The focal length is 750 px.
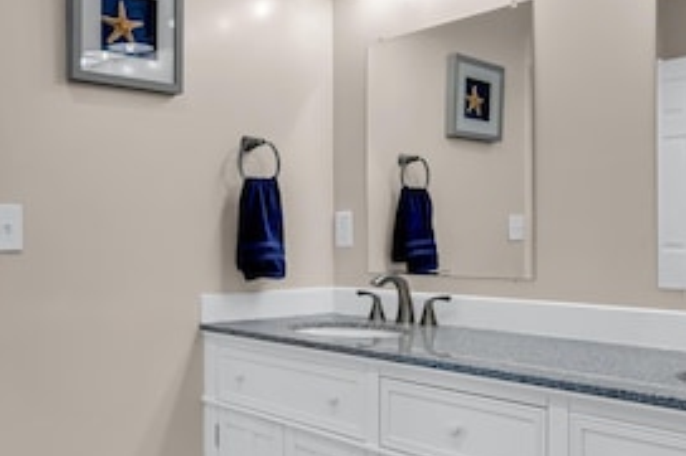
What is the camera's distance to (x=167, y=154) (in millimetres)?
2238

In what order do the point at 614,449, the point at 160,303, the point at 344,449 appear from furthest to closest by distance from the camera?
1. the point at 160,303
2. the point at 344,449
3. the point at 614,449

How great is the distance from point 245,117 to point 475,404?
4.22ft

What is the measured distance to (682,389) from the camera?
1.35 metres

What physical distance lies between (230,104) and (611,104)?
1129mm

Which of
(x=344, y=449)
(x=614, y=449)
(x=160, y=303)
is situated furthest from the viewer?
(x=160, y=303)

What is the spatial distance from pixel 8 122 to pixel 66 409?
2.61 ft

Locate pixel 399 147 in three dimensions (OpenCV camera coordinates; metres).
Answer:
(0.18, -0.27, 2.52)

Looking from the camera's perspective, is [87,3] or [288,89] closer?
[87,3]

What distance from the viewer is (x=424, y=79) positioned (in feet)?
8.03

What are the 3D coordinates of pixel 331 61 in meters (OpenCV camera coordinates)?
(-0.05, -0.60, 2.72)

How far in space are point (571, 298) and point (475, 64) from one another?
76cm

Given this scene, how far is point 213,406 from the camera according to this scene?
7.46 ft

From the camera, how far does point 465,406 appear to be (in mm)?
1593

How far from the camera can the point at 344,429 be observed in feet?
6.09

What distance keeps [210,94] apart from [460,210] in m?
0.86

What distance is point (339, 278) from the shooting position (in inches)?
106

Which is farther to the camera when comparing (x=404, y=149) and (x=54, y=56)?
(x=404, y=149)

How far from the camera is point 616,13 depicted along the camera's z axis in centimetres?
201

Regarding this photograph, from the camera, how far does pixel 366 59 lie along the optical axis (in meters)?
2.62

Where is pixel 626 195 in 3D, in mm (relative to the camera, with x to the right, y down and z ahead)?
(709, -81, 1974)

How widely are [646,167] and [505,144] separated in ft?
1.36
